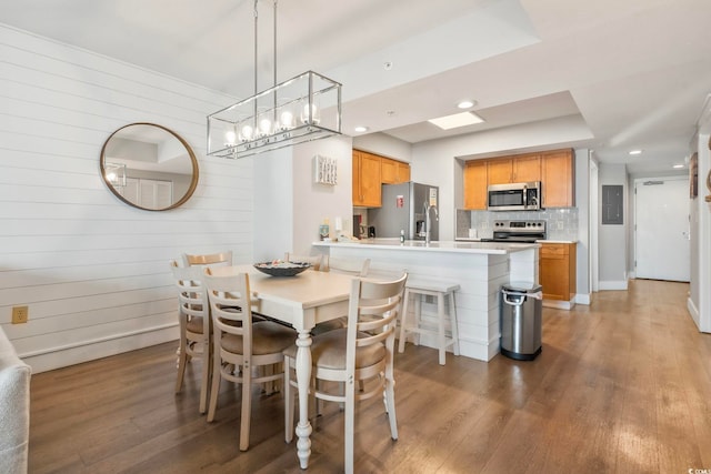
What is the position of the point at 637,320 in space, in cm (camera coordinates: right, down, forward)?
(338, 100, 427)

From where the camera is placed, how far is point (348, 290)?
1.97 m

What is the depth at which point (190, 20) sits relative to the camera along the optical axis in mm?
2537

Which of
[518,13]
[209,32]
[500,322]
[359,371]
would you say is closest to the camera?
[359,371]

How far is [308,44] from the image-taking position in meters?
2.85

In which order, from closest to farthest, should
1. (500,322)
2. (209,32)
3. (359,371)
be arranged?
(359,371) < (209,32) < (500,322)

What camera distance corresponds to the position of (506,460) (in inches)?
67.7

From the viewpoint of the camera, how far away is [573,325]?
13.3 ft

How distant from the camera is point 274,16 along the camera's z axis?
2.43 m

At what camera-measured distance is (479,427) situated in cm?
199

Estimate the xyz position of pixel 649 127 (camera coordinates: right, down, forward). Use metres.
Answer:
(3.29, -1.23, 3.98)

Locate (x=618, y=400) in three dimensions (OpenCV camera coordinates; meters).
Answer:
(1.70, 1.06, 2.31)

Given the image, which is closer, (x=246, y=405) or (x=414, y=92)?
(x=246, y=405)

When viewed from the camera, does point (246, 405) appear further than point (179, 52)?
No

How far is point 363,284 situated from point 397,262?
2012mm

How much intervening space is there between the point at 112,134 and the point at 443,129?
13.3 ft

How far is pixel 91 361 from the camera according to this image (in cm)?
300

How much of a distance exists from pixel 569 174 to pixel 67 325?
606cm

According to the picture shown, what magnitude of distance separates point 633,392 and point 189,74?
14.7 feet

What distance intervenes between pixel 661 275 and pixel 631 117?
5.41 m

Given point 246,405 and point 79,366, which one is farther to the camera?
point 79,366

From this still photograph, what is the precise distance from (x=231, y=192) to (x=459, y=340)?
2822 millimetres

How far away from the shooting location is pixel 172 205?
346 centimetres
